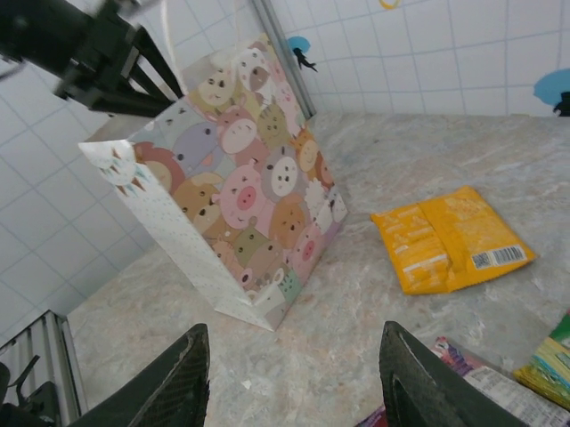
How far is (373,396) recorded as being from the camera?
0.308m

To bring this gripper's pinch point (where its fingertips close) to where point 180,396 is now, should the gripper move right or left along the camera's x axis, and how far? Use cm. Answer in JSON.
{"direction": "left", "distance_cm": 2.4}

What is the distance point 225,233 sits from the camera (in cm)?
33.8

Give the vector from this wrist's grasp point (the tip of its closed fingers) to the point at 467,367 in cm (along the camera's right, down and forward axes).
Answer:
(13.8, 8.6, 17.5)

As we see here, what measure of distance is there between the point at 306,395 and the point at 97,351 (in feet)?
1.177

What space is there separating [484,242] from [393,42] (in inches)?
17.09

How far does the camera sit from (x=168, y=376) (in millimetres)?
65

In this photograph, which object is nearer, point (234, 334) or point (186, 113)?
point (186, 113)

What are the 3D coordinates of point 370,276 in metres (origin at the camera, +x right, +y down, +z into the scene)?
(0.098, 0.074, 0.413)

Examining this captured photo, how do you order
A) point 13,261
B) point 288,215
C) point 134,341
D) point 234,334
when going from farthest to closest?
point 13,261
point 134,341
point 234,334
point 288,215

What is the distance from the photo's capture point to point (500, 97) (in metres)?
0.554

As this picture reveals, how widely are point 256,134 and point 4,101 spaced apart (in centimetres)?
49.0

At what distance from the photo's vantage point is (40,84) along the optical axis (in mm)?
588

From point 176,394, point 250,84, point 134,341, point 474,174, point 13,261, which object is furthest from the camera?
point 13,261

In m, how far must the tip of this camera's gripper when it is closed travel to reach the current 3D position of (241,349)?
0.343

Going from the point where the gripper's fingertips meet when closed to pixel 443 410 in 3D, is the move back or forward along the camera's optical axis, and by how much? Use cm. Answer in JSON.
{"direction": "back", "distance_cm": 3.8}

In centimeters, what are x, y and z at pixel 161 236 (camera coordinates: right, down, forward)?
(-13.4, 2.4, 36.9)

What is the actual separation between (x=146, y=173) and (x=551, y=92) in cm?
55.9

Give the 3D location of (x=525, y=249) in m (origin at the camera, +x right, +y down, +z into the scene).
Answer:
(0.237, 0.035, 0.344)

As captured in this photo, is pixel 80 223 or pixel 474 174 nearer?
pixel 474 174

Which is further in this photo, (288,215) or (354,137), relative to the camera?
(354,137)

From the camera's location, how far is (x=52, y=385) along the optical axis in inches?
19.48

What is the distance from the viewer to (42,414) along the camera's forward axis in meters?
0.453

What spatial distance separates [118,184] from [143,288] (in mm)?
325

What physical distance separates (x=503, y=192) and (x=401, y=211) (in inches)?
5.00

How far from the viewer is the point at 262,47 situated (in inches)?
14.24

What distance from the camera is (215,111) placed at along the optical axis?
0.316 m
